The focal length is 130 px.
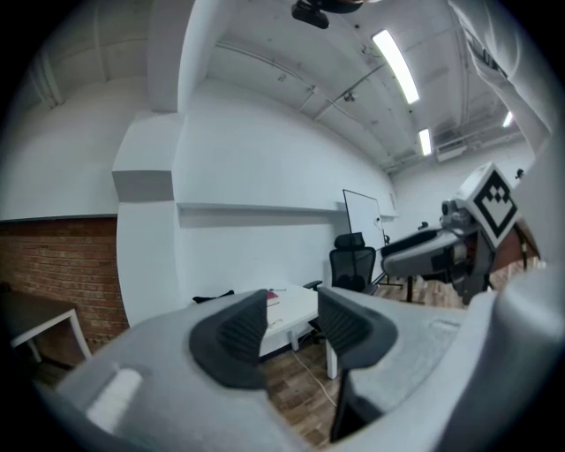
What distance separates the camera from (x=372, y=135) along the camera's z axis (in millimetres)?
2014

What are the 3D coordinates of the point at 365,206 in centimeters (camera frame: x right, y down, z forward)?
(111.4, -26.2, 170.5)

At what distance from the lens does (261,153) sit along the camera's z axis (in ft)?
3.667

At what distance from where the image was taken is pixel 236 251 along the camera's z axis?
1.008 m

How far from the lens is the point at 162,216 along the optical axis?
629 mm

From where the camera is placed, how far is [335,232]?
1.682 m

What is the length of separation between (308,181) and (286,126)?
2.437ft

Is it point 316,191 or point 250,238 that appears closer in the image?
point 250,238

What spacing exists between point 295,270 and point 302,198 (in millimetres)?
715

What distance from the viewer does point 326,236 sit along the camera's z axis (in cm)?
158.3

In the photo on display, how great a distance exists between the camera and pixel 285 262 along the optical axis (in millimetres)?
1226

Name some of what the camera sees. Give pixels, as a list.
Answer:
- case [215,298]

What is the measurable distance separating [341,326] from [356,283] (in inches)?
52.70

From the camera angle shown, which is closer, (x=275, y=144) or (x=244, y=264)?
(x=244, y=264)

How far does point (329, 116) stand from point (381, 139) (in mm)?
1466

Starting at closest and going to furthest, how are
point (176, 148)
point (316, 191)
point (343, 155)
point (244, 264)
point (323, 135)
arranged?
point (176, 148)
point (244, 264)
point (316, 191)
point (323, 135)
point (343, 155)

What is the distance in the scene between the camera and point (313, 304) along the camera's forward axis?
69.5 centimetres

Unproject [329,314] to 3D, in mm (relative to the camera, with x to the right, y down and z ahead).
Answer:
(30, 62, 79)
